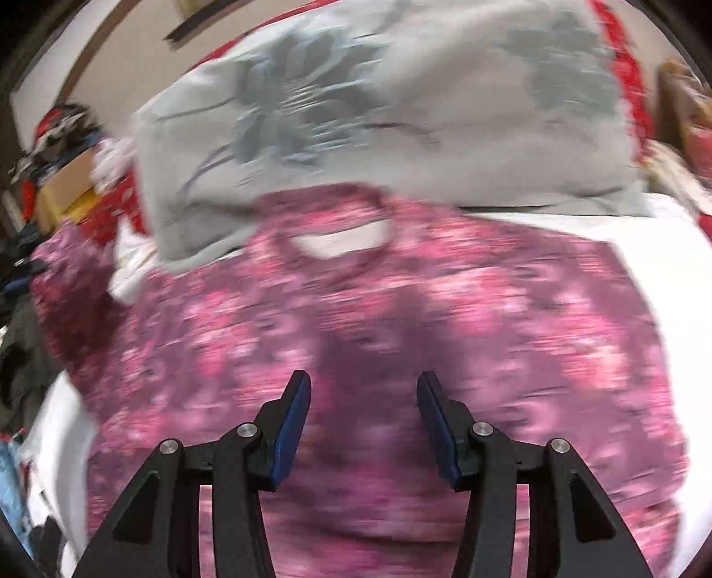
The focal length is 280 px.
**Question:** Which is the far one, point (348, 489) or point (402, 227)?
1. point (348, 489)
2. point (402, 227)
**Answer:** 2

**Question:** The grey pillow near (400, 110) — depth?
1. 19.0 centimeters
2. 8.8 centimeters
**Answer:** 1

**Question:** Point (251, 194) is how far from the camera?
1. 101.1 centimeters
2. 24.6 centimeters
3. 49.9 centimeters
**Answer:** 2

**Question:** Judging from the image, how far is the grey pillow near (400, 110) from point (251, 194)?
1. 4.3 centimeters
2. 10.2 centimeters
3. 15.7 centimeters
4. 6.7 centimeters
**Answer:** 3

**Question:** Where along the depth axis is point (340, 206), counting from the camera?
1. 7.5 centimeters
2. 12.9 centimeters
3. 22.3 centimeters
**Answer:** 3

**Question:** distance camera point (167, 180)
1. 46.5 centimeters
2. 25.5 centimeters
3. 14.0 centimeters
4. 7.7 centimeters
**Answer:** 2

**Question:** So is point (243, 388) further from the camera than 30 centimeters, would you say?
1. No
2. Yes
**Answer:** 1

